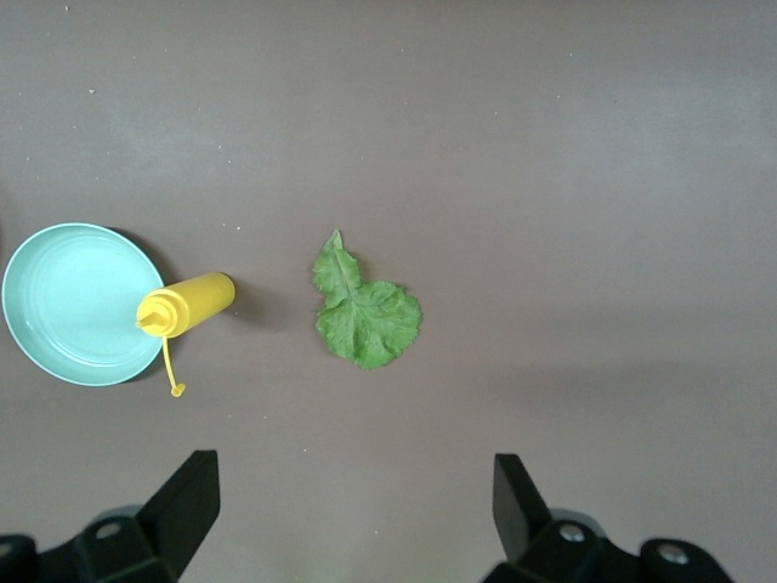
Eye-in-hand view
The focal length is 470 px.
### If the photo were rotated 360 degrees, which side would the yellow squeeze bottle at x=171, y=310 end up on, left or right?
left

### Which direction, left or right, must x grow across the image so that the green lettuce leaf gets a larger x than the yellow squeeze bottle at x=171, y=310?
right

